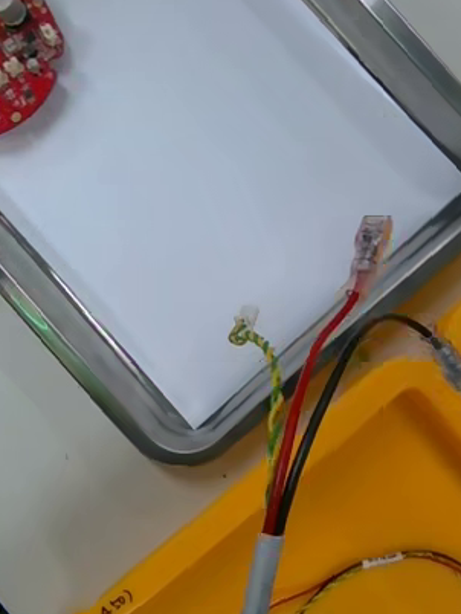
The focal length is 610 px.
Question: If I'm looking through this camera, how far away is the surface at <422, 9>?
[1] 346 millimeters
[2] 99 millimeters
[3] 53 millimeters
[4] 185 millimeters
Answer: 1

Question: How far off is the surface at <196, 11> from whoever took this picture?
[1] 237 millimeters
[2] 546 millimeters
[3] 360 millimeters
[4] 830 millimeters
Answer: 3

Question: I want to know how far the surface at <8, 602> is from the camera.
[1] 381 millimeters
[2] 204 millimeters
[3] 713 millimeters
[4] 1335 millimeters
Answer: 1

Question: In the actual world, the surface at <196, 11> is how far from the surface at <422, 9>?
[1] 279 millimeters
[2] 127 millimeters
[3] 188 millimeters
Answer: 2

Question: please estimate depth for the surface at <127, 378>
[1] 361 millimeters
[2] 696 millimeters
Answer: 1

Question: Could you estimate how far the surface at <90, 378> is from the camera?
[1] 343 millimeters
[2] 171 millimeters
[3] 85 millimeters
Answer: 1

